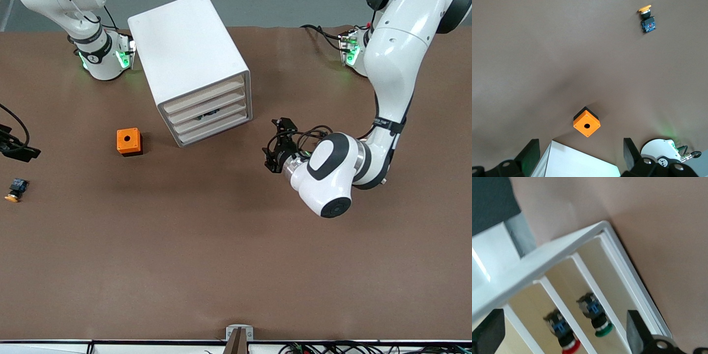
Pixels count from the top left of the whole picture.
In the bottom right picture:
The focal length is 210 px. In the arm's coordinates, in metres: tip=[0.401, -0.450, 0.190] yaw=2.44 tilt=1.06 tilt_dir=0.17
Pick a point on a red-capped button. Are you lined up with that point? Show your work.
Red-capped button: at (564, 335)
Where the gripper would land if lowered straight down: (691, 214)
Offset right in the image ≈ -0.061 m
Offset up in the image ≈ -0.218 m
Image right, in the arm's axes = (cos(yaw), sin(yaw)) = (cos(2.44), sin(2.44)) = (-0.764, 0.645)
Image up, in the arm's axes = (-sin(yaw), cos(yaw)) = (-0.645, -0.764)
Move = offset right × image right + offset up × image up = -0.061 × (-0.764, 0.645) + (-0.218) × (-0.645, -0.764) = (0.187, 0.127) m
Target = tip + move = (0.401, -0.450) + (0.187, 0.127) = (0.588, -0.323) m
Length of the move = √(0.187² + 0.127²) = 0.226 m
Lined up (within 0.02 m)? 0.226 ≥ 0.02, so no
